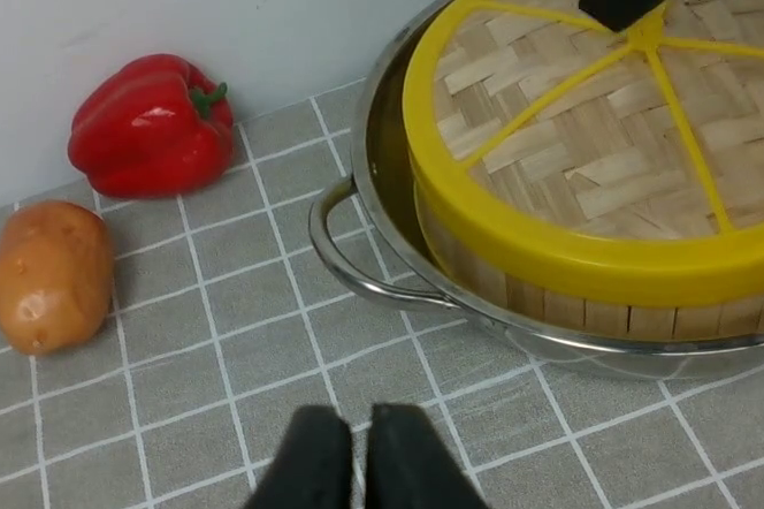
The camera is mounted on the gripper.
Judging by the image, how wide do you think the red pepper @ column 153, row 121 is? Use centimeters.
8.8 cm
Based on this photo, what's the distance between the lid @ column 655, row 161 and the red pepper @ column 153, row 121? Use centimeters.
26.0 cm
How far does the lid @ column 655, row 161 lie from the point of view of this shot? Use centimeters.
44.6 cm
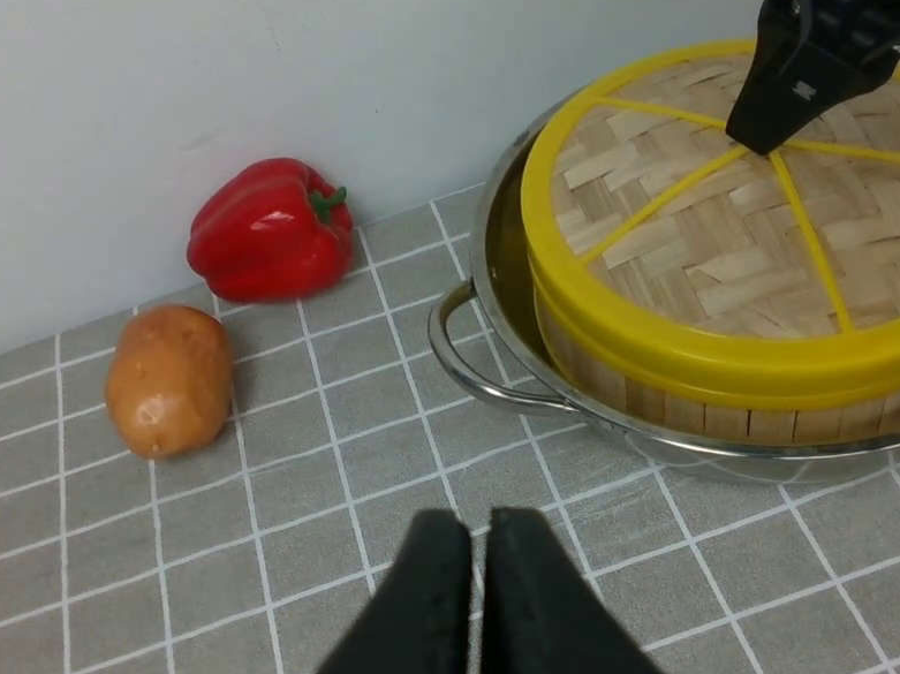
Judging by the image, how wide do you think the brown potato @ column 169, row 377 is? Use centimeters.
6.0 cm
Based on this photo, what's the distance between the brown potato @ column 169, row 377 and the lid @ column 789, row 277? Use centimeters.
29.4 cm
How far does the red pepper @ column 272, row 225 lie from the point of view of this shot? Use centimeters.
55.6 cm
